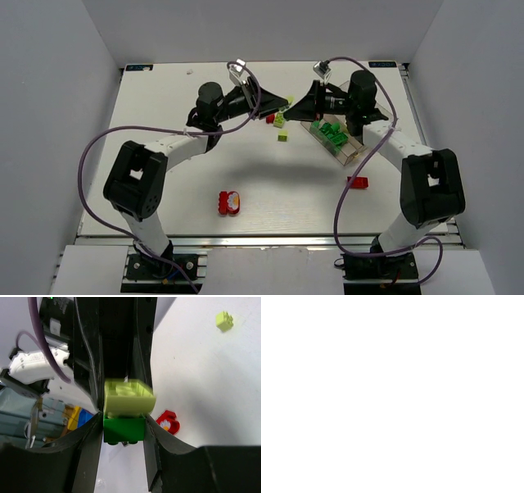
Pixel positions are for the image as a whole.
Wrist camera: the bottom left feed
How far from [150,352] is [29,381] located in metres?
0.37

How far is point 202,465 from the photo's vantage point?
0.03 metres

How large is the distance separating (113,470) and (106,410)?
638 millimetres

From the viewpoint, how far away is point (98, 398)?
12.2cm

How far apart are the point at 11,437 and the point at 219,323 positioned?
500.9cm

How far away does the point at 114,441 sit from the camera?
12.0 cm

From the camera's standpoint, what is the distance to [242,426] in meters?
0.29

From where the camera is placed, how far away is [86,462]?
0.08m

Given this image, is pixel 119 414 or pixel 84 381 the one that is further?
pixel 84 381

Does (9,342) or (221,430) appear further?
(9,342)

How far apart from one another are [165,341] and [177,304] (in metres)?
0.15

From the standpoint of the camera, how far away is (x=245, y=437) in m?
0.28

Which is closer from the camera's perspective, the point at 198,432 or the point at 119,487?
the point at 198,432

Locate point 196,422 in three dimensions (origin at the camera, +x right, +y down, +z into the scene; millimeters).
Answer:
(157, 59, 381)

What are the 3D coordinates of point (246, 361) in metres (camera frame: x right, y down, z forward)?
(0.233, -0.071, 0.316)

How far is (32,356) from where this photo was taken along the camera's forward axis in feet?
1.19

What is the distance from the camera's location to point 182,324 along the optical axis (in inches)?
21.57
